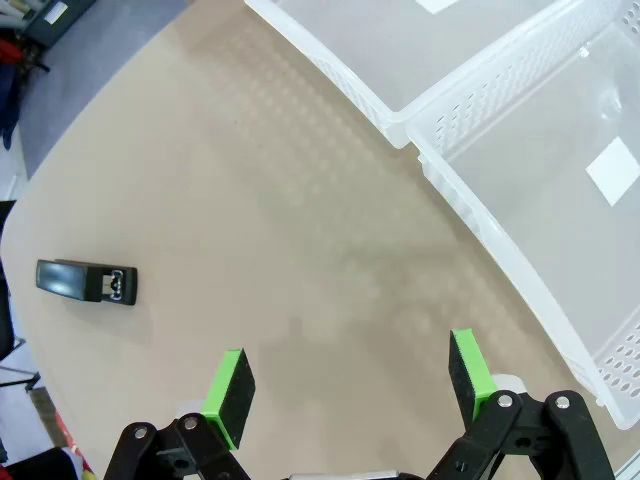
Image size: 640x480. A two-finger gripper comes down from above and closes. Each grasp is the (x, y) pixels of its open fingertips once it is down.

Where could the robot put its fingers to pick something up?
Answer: [[77, 306], [80, 251]]

